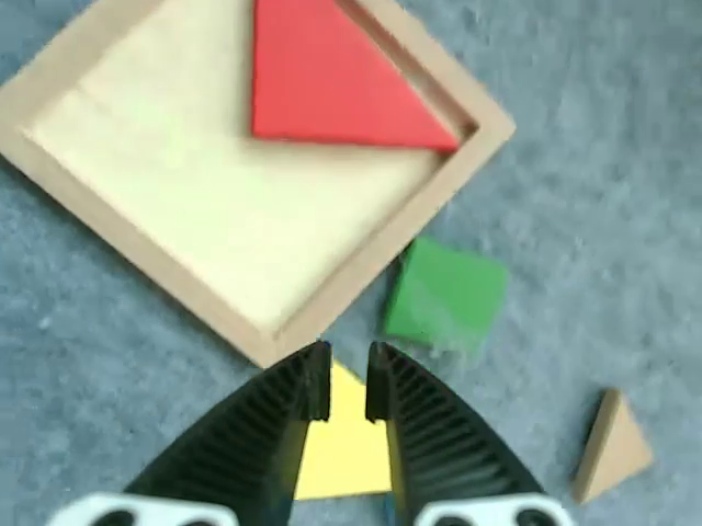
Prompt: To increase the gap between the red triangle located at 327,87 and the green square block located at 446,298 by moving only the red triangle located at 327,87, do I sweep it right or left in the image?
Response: Left

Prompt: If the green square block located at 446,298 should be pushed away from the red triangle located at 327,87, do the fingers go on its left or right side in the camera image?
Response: Left

